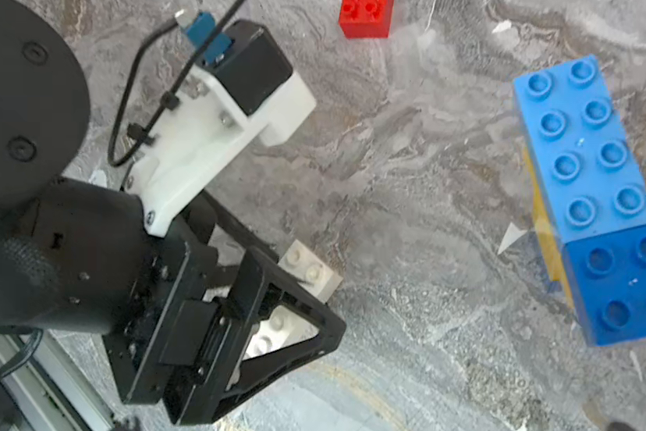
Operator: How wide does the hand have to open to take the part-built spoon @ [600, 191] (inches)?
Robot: about 1.3 inches
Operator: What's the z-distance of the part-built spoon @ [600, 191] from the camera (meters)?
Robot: about 0.185 meters
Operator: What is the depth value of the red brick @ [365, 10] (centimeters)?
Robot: about 36.0 centimeters
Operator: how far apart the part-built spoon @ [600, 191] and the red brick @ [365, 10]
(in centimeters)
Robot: about 22.2 centimeters
